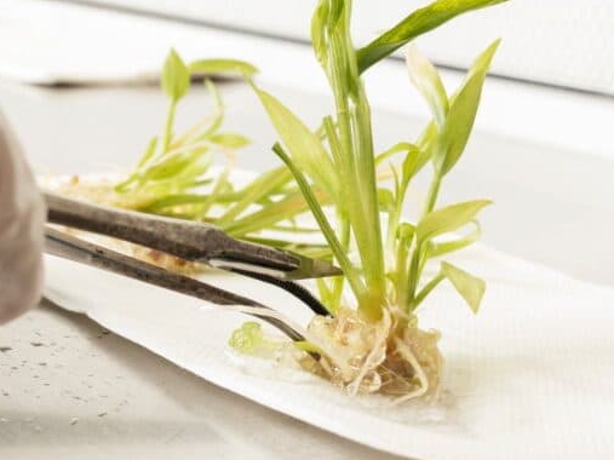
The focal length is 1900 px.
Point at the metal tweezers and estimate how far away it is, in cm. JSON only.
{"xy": [185, 249], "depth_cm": 36.3}
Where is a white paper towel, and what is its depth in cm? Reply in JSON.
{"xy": [517, 372], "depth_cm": 36.7}
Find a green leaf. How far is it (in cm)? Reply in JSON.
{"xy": [434, 19], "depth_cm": 36.8}
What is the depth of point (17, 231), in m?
0.274
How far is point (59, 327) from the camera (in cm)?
38.7
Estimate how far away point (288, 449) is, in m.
0.334
